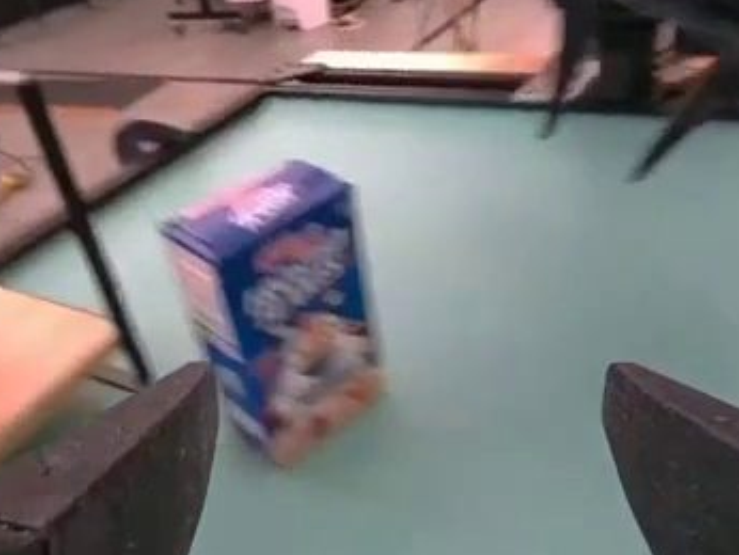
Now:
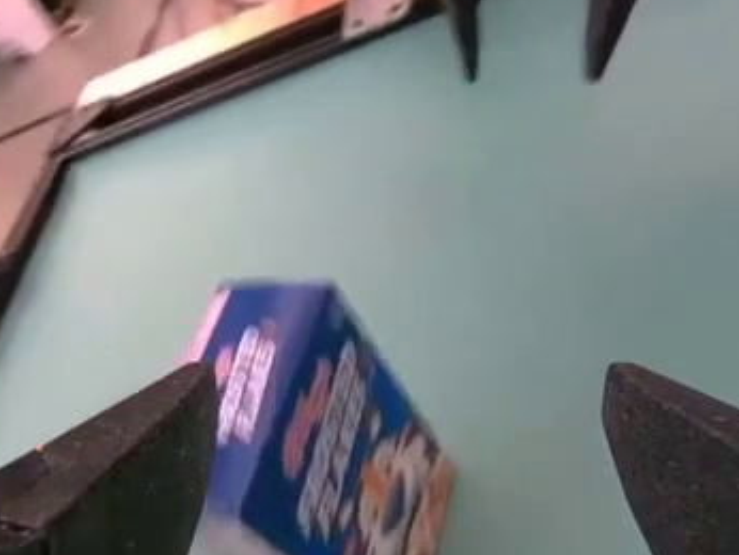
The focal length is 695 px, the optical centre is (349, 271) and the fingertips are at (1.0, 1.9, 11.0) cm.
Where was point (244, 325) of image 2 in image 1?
[285, 181]
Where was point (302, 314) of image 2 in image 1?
[324, 195]
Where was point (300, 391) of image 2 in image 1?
[289, 228]
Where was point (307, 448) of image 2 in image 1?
[278, 266]
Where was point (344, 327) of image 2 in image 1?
[345, 220]
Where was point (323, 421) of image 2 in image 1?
[301, 262]
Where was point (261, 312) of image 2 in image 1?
[301, 180]
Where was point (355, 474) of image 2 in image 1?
[303, 316]
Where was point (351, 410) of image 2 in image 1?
[321, 273]
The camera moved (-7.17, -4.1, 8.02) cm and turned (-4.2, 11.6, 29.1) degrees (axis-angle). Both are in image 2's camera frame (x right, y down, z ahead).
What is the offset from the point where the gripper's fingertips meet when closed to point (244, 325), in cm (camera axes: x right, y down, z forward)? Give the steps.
Match in image 1: (285, 181)
Lens distortion: small
Corrected for the turn = (285, 181) rotated by (4.2, -11.6, -29.1) degrees = (91, 207)
Parallax in x = 91 - 244 = -153 px
Pixels from centre = 91 - 349 = -258 px
Depth = (focal length · move right - pixels from centre · move ahead) / parallax = (695 · (-7.17) - (-258) · 8.02) / (-153) = (-4983.15 - (-2069.16)) / (-153) = -2913.99 / (-153) = 19.0 cm
Right of the camera = (x - centre x) · depth / focal length = (244 - 349) · 19.0 / 695 = -2.9 cm
Down from the camera = (y - centre y) · depth / focal length = (325 - 271) · 19.0 / 695 = 1.5 cm
From the fingertips = (right, down, depth) - fingertips = (-2.9, 1.5, 19.0) - (1.0, 1.9, 11.0) = (-3.9, -0.4, 8.0) cm
Would closing now pinch that exact spot? no
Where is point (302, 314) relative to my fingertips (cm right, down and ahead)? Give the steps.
Match in image 1: (324, 195)
Lens distortion: small
Corrected for the turn = (324, 195) rotated by (4.2, -11.6, -29.1) degrees = (136, 200)
Parallax in x = 136 - 302 = -166 px
Pixels from centre = 136 - 349 = -213 px
Depth = (focal length · move right - pixels from centre · move ahead) / parallax = (695 · (-7.17) - (-213) · 8.02) / (-166) = (-4983.15 - (-1708.26)) / (-166) = -3274.89 / (-166) = 19.7 cm
Right of the camera = (x - centre x) · depth / focal length = (302 - 349) · 19.7 / 695 = -1.3 cm
Down from the camera = (y - centre y) · depth / focal length = (314 - 271) · 19.7 / 695 = 1.2 cm
From the fingertips = (right, down, depth) - fingertips = (-1.3, 1.2, 19.7) - (1.0, 1.9, 11.0) = (-2.3, -0.7, 8.7) cm
Would closing now pinch that exact spot? no
